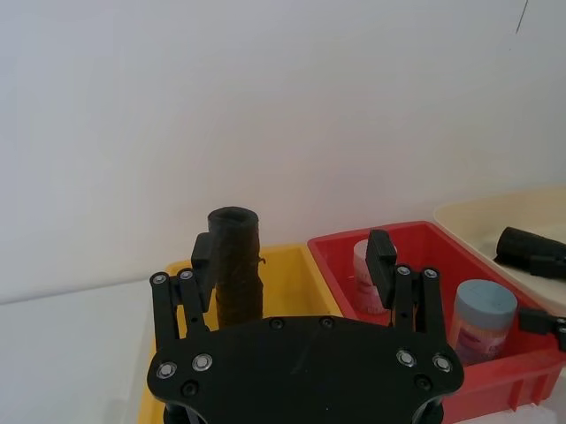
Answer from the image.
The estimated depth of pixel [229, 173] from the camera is 0.483 meters.
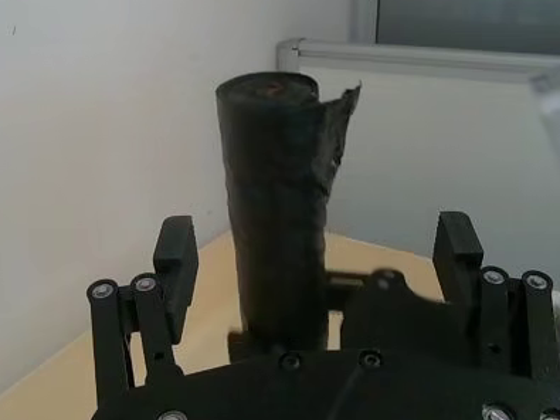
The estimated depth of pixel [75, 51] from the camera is 0.418 meters.
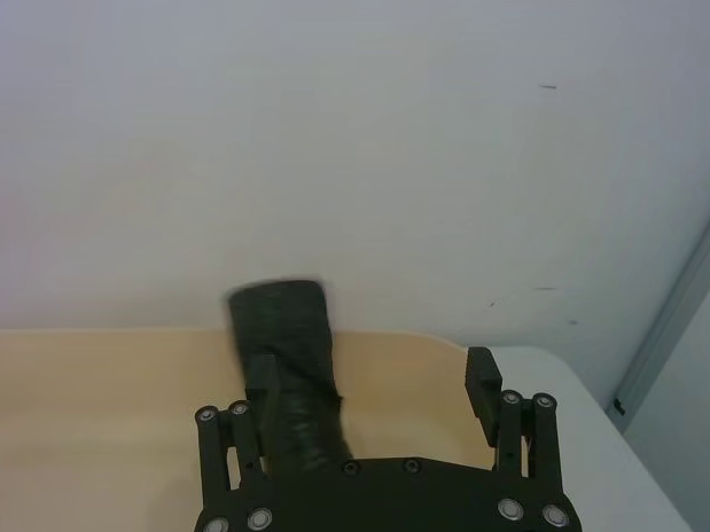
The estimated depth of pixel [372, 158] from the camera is 0.320 meters.
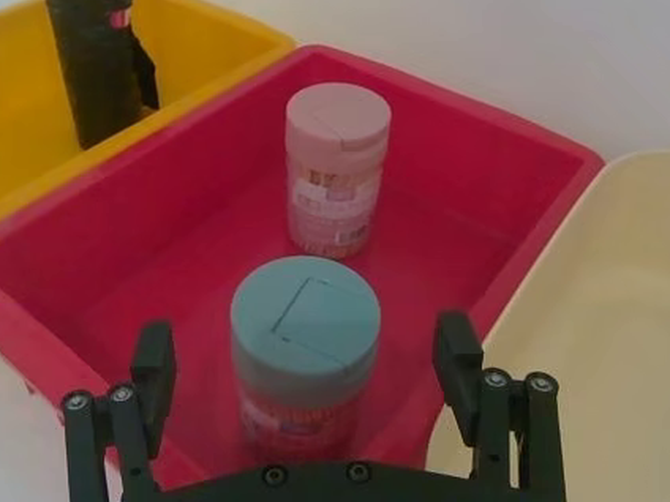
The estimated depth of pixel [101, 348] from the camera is 0.283 meters.
